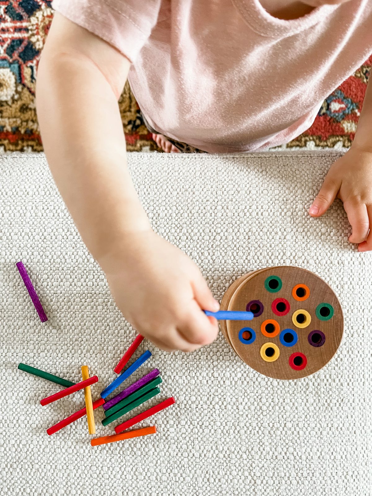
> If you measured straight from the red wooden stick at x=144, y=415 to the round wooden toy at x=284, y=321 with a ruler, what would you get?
approx 5 inches
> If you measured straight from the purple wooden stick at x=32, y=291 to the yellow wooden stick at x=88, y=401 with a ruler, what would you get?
approx 4 inches
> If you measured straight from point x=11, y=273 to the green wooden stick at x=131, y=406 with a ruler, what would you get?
approx 6 inches
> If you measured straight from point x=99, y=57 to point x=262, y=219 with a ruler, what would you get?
approx 7 inches
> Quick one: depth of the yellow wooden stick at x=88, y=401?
Estimated at 18 inches.
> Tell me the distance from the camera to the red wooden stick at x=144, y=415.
18 inches, roughly.
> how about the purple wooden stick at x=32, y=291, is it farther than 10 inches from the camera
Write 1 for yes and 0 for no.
1
